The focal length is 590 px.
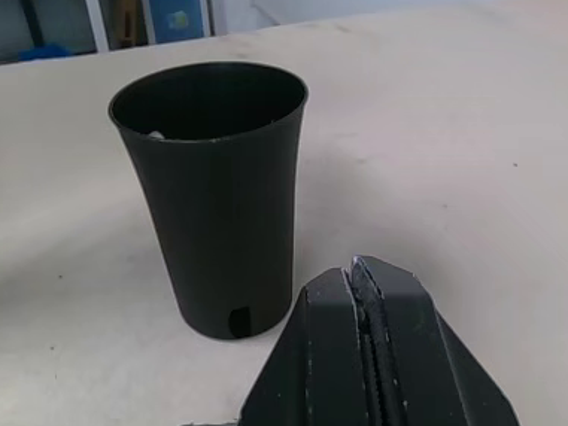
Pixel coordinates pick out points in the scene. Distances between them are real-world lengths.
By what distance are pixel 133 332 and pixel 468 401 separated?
0.261 meters

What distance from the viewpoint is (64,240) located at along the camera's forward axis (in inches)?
14.85

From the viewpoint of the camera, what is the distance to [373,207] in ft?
1.266

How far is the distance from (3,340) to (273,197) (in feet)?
0.536

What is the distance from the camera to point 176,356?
11.27 inches

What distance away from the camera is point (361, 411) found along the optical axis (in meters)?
0.061

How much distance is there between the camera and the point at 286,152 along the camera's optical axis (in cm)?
25.5

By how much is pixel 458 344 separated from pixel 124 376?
0.236 m

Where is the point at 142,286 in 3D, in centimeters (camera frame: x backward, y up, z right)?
(-33.2, -4.2, -8.0)

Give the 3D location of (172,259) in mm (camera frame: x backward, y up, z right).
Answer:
(-282, -22, -53)

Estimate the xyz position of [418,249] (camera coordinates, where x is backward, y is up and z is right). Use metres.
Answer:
(-0.347, -0.022, 0.080)

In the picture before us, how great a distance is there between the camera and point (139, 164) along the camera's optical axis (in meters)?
0.252

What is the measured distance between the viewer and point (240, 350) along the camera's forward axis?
288mm

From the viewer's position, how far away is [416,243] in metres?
0.351

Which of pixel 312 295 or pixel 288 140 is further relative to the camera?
pixel 288 140

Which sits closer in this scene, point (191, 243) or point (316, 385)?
point (316, 385)

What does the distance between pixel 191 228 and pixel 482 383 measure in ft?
0.669

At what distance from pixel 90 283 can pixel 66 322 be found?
0.032 m

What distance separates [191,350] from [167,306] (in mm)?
37

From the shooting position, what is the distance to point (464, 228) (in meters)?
0.362

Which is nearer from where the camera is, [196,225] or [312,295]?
[312,295]
